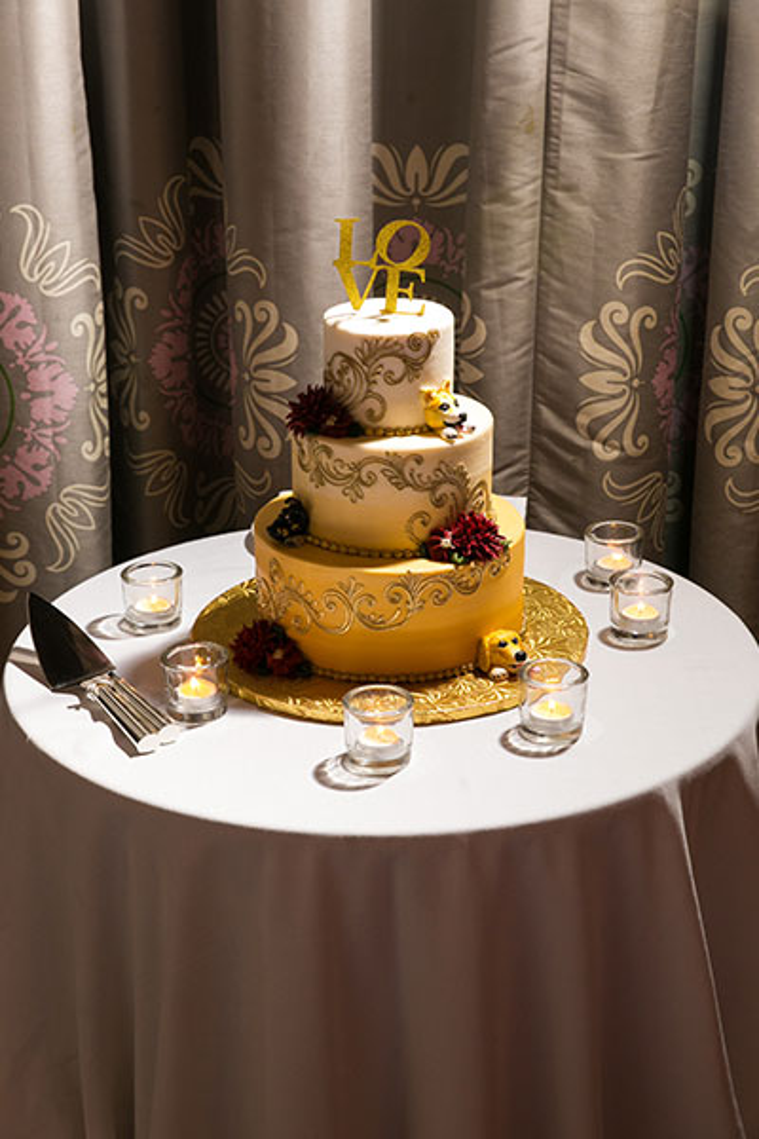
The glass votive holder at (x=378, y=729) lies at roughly one hundred ninety-four centimetres from the camera.
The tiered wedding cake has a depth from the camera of two hundred six centimetres.
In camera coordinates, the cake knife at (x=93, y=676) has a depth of two hundred nine centimetres.
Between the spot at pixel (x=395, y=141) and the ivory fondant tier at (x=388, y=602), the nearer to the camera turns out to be the ivory fondant tier at (x=388, y=602).
